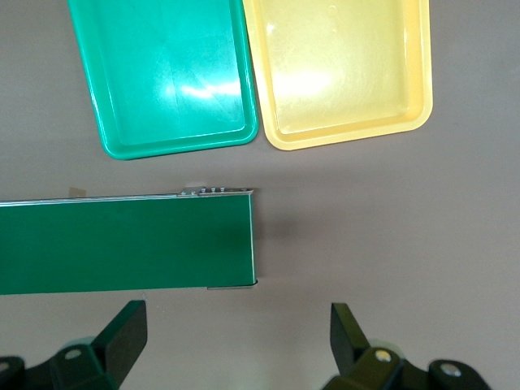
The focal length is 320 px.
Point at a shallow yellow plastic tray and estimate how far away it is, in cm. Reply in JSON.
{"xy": [342, 65], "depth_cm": 49.3}
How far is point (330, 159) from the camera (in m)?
0.529
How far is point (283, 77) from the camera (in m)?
0.497
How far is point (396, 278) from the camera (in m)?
0.579
